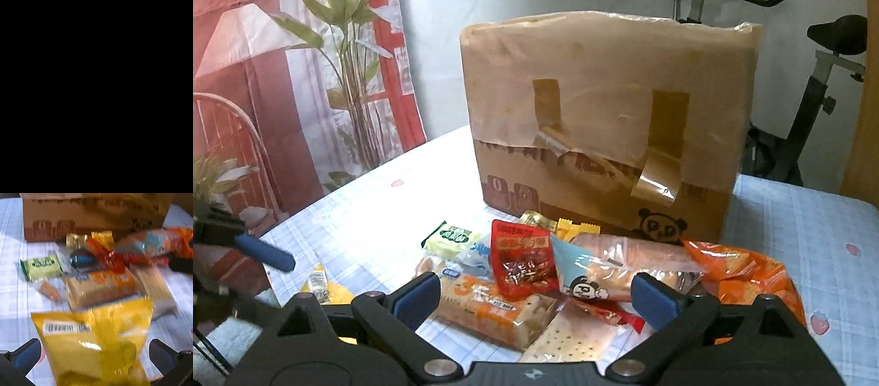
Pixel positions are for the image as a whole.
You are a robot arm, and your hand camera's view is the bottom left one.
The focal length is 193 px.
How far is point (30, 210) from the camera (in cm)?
30.0
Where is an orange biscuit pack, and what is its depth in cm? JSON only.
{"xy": [101, 286], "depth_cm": 27.3}
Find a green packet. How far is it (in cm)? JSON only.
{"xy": [41, 268], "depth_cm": 29.5}
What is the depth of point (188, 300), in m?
0.32
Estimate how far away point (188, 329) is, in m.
0.28
